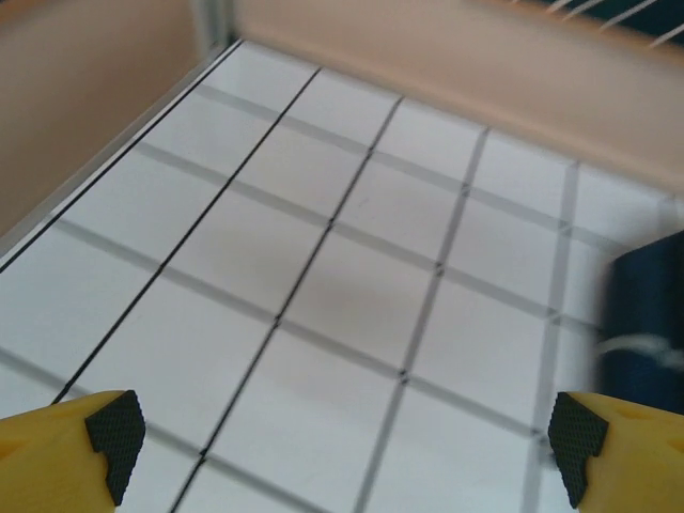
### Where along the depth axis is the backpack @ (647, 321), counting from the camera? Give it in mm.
302 mm or so.

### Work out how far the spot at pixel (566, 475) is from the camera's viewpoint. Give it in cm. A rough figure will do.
The depth is 9 cm.

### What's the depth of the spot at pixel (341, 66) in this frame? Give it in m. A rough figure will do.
Maybe 0.49 m.

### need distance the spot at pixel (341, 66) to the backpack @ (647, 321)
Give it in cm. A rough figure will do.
~39 cm

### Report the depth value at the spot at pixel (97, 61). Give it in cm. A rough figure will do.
37 cm.

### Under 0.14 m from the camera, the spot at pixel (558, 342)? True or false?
False.

